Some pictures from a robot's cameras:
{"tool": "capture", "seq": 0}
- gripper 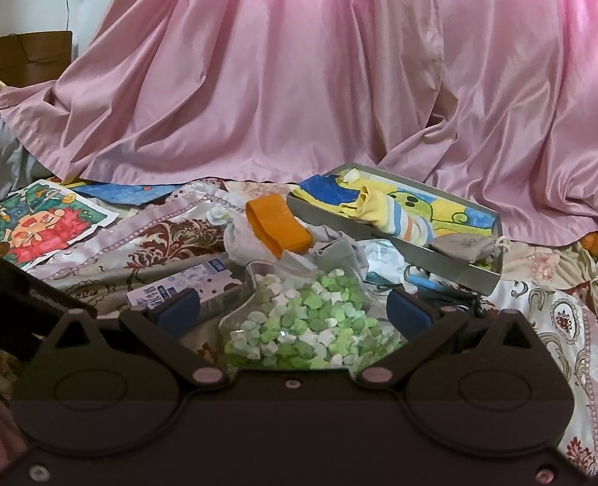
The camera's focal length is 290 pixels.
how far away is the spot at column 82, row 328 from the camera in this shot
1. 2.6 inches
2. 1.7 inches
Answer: 1
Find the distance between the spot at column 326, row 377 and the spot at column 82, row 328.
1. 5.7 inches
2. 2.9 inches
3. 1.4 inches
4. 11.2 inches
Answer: 2
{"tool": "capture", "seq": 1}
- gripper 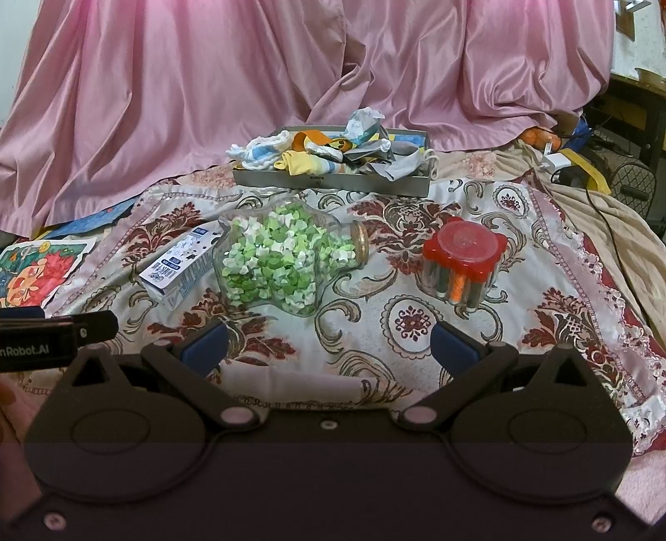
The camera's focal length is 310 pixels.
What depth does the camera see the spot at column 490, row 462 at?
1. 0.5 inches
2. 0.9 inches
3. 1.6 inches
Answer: 3
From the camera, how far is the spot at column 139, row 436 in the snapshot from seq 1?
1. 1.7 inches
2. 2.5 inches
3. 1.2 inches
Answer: 1
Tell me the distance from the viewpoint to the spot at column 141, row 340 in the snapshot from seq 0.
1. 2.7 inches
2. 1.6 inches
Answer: 1
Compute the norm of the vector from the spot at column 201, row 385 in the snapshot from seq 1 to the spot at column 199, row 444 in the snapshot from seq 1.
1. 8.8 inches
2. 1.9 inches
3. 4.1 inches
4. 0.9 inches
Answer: 4
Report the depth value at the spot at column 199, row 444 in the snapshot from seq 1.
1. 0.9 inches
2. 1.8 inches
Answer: 2
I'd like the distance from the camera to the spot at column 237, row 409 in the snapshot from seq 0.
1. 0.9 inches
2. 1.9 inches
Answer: 2
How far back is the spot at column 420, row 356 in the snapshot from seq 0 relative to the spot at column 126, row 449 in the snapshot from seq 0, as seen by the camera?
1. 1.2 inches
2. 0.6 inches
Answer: 1
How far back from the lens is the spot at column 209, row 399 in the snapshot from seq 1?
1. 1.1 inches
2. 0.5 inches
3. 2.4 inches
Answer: 3
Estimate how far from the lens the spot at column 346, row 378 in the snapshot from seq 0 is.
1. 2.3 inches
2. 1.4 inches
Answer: 1
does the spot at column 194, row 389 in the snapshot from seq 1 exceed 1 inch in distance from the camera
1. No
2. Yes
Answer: 2
